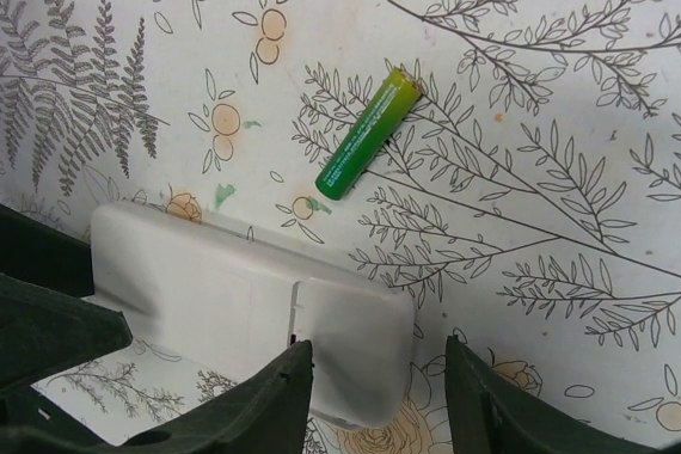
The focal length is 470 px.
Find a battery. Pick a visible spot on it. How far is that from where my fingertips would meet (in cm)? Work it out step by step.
Where the fingertips would meet: pixel (378, 352), depth ≈ 14.9 cm
Battery: pixel (397, 96), depth ≈ 12.9 cm
Forward = object depth − fingertip depth = 12.9 − 14.9 = -2.0 cm
Right of the fingertips ≈ 0.5 cm
Down from the fingertips ≈ -7.3 cm
Total distance = √(forward² + right² + down²) = √((-2.0)² + 0.5² + (-7.3)²) = 7.6 cm
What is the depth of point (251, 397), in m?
0.097
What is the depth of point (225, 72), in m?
0.161
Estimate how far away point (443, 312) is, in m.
0.152
